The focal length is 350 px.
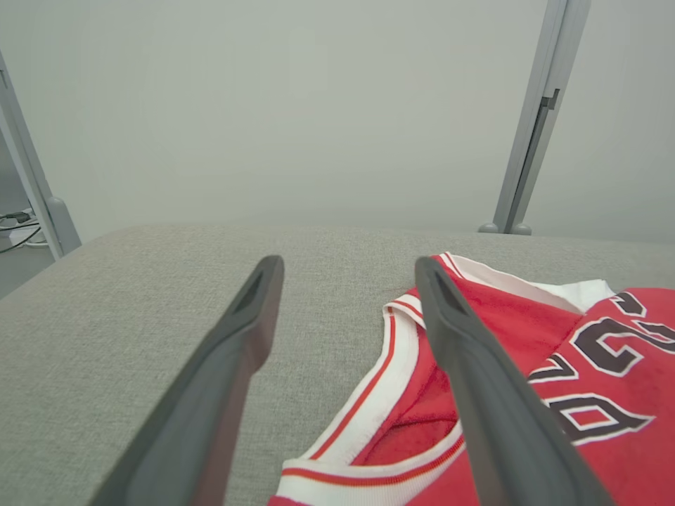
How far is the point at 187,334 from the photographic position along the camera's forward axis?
10.17 inches

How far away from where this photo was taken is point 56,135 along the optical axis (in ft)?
2.30

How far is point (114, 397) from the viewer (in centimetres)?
21.6

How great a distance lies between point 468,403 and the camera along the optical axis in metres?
0.07

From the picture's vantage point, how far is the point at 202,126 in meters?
0.65

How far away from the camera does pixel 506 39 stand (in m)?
0.51

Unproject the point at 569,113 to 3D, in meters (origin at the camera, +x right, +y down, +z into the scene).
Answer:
(0.405, -0.244, 0.561)

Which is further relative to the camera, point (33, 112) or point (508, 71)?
point (33, 112)

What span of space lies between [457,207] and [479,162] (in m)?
0.10

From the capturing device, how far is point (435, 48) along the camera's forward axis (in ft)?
1.75

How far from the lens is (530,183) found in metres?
0.63

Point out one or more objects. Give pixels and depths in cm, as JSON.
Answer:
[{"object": "garment", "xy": [612, 393], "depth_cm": 17.4}]

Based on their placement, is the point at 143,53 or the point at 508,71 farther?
the point at 143,53

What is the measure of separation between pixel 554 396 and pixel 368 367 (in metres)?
0.11

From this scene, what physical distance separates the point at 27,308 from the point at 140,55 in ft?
1.64

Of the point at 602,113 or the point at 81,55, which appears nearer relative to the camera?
the point at 602,113

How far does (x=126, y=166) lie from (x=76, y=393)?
0.63m

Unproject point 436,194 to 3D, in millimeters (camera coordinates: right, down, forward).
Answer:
(196, -116, 664)
